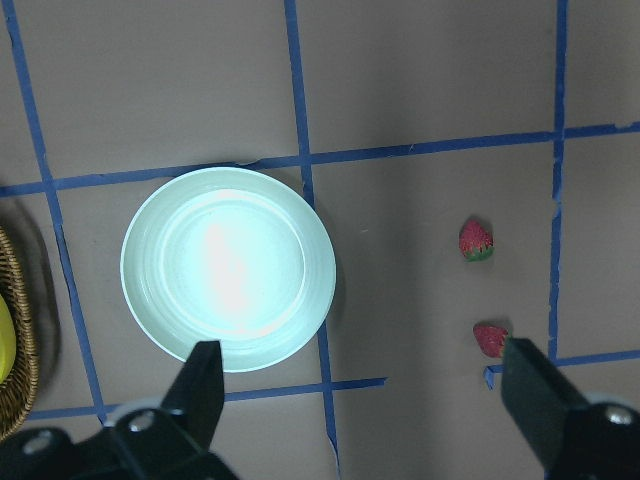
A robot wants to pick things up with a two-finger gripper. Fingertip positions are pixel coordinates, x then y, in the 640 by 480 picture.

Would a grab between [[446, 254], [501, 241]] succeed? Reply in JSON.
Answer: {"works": true}

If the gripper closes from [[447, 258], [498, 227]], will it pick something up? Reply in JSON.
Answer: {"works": true}

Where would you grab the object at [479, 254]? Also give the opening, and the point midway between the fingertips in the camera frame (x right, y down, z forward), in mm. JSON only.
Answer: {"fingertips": [[455, 263], [489, 219]], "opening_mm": 54, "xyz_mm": [140, 3, 454]}

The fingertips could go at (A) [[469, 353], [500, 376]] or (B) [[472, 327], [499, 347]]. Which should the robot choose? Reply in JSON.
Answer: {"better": "B", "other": "misses"}

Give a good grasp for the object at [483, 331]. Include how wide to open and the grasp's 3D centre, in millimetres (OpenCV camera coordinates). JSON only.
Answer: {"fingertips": [[473, 322], [503, 347]], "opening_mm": 44, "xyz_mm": [164, 99, 478]}

